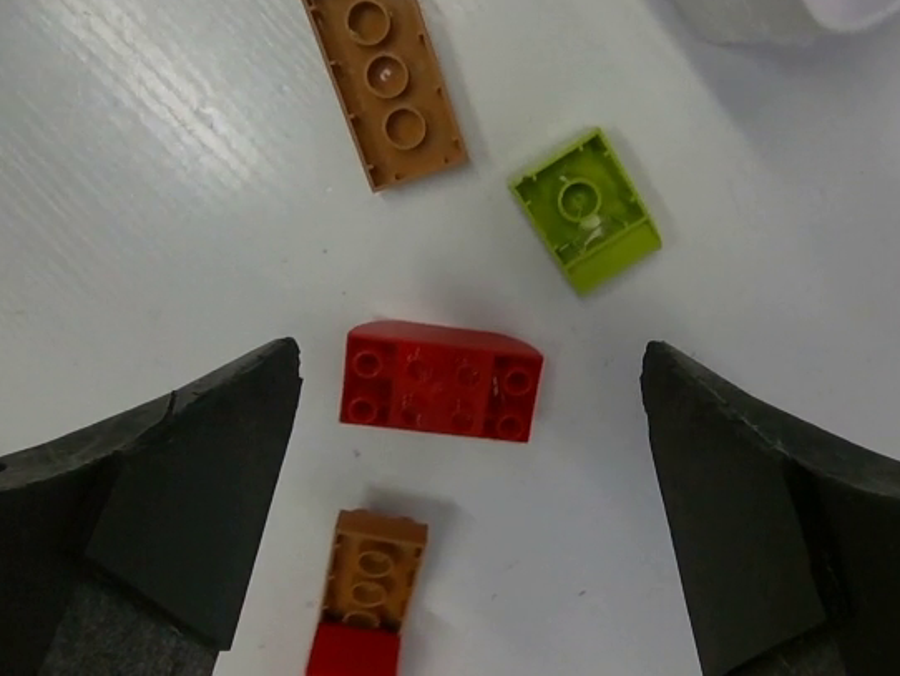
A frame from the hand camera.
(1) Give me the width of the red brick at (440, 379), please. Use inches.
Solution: It measures about 1.4 inches.
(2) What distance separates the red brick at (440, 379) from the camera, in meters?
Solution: About 0.212 meters from the camera.
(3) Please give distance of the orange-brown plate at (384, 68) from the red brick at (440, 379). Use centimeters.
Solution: I'd say 9.8 centimeters.
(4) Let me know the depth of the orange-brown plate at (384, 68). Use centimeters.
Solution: Roughly 19.7 centimeters.
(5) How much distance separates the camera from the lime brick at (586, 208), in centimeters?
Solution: 20.1 centimeters, roughly.
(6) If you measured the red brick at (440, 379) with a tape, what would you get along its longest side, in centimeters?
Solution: Roughly 6.3 centimeters at its longest.
